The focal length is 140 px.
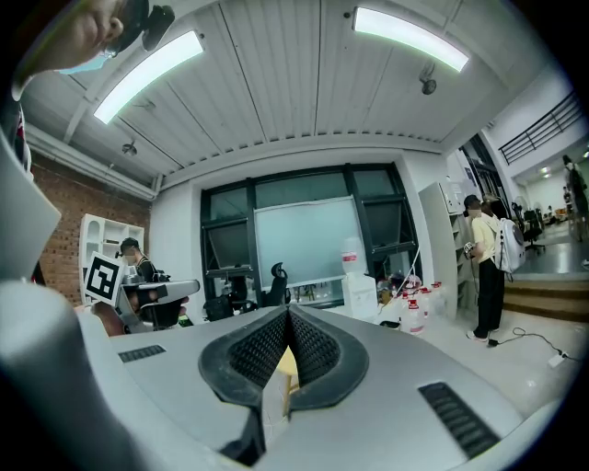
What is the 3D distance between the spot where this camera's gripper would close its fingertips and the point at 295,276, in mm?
1980

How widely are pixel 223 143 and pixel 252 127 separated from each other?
1.691 feet

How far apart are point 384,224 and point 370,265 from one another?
2.685ft

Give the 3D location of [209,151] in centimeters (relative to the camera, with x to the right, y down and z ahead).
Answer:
(-125.9, -130.1, 174.1)

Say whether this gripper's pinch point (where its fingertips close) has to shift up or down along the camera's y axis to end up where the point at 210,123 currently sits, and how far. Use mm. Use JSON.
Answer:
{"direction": "up", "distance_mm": 1455}

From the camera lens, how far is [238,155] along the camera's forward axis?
73.50 inches

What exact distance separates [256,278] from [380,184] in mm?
2656

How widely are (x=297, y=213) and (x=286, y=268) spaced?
845 mm

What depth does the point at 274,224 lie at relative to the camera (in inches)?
83.91

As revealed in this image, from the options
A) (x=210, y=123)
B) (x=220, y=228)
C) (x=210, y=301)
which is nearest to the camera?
(x=210, y=123)

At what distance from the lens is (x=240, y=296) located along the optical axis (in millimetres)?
2042

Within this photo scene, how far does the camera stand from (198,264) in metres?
1.928

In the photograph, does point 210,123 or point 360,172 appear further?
point 360,172

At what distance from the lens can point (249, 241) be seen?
202.3 centimetres

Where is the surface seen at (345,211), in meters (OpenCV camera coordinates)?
(0.843, -0.399, 2.086)

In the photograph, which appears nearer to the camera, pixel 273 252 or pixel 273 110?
pixel 273 110

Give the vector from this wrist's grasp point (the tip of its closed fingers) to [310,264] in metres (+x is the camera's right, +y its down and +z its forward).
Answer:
(0.282, 0.363, 1.912)

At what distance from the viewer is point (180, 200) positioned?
1.940 m

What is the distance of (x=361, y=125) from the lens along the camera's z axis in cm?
159.6

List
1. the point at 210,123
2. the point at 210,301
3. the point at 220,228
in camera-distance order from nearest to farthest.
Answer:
the point at 210,123, the point at 210,301, the point at 220,228

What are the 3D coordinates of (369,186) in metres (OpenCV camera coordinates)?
(1.375, -0.892, 2.201)

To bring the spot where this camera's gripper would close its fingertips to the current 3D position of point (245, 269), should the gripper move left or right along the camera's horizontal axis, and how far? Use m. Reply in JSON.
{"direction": "left", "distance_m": 0.692}

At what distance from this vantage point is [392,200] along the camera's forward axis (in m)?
1.956

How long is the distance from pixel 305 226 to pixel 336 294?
1.184 m

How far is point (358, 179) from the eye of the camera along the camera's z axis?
2.219 metres

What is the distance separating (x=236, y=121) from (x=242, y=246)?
178.3 centimetres
